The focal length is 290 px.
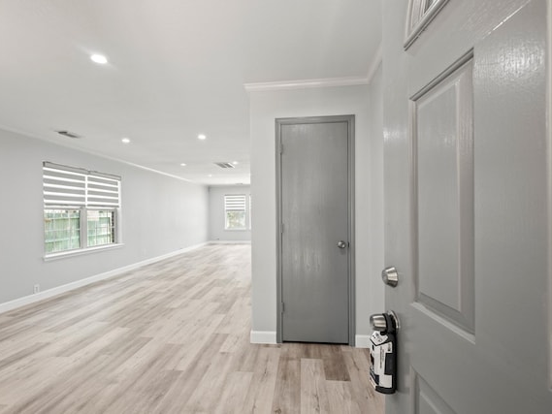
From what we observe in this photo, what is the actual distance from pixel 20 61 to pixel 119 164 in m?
4.53

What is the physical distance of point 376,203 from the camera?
8.58 ft

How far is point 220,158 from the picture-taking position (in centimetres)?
654

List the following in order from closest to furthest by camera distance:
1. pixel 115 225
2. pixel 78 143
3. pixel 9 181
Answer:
pixel 9 181
pixel 78 143
pixel 115 225

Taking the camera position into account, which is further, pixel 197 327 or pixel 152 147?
pixel 152 147

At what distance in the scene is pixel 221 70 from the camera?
2486 mm

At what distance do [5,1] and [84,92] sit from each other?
51.1 inches

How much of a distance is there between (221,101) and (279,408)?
285 centimetres

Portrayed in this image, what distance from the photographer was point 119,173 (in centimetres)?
650

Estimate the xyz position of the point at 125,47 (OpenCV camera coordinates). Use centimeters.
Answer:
(-108, -115, 208)

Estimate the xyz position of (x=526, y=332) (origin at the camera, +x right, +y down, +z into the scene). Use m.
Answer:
(0.32, 0.16, 0.38)

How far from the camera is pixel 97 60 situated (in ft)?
7.39

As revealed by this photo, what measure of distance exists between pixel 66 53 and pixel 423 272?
2.73m

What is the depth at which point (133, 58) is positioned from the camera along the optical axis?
224 centimetres

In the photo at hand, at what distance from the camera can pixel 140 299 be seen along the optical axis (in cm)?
448

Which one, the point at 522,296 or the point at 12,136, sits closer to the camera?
the point at 522,296

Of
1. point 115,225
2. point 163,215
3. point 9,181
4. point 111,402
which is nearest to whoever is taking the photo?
point 111,402

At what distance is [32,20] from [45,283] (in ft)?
14.0

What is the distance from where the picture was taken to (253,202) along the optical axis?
9.35 ft

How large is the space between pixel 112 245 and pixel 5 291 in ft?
7.35

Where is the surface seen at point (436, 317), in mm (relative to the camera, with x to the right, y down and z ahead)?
(330, 229, 605)

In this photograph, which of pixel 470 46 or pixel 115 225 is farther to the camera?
pixel 115 225

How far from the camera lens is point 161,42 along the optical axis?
204 cm
